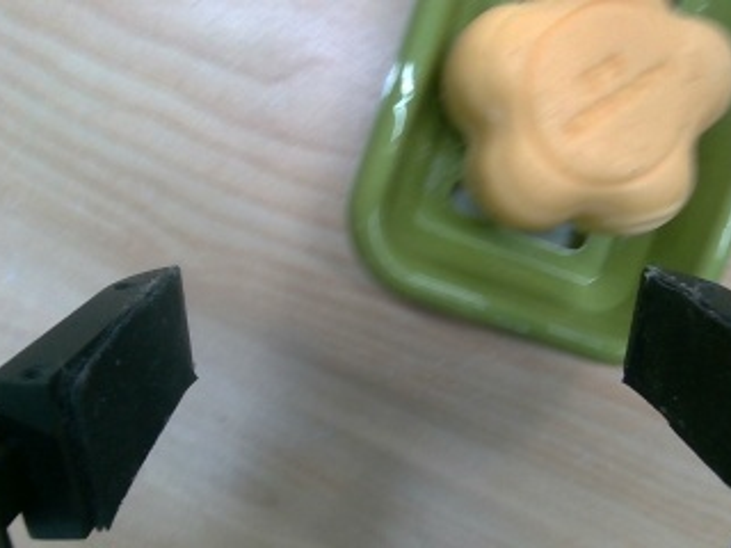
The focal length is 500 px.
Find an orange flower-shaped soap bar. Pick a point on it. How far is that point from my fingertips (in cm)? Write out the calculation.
Where the fingertips would meet: at (419, 302), depth ≈ 11.2 cm
Orange flower-shaped soap bar: at (592, 83), depth ≈ 10.8 cm
Forward = object depth - fingertip depth = 10.8 - 11.2 = -0.4 cm
Right of the fingertips ≈ 3.7 cm
Down from the fingertips ≈ -4.8 cm
Straight-line distance = √(forward² + right² + down²) = √((-0.4)² + 3.7² + (-4.8)²) = 6.1 cm
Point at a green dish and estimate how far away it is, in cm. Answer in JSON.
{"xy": [544, 288], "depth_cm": 14.8}
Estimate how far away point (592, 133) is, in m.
0.108
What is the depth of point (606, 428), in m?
0.165
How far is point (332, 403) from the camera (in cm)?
16.1
